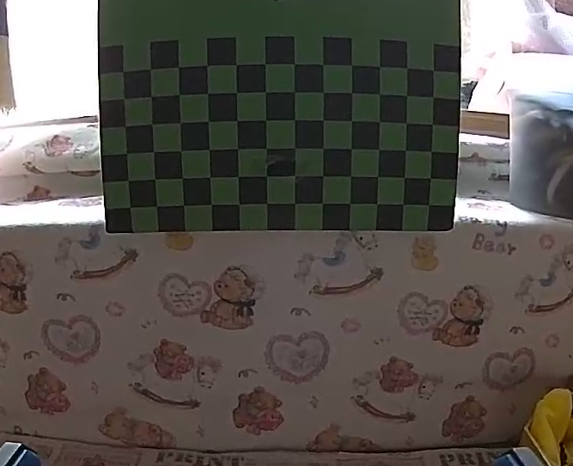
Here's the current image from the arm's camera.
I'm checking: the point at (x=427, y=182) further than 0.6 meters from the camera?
No
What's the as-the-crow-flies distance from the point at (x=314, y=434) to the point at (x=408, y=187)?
0.158 meters
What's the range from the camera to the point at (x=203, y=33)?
0.226 meters
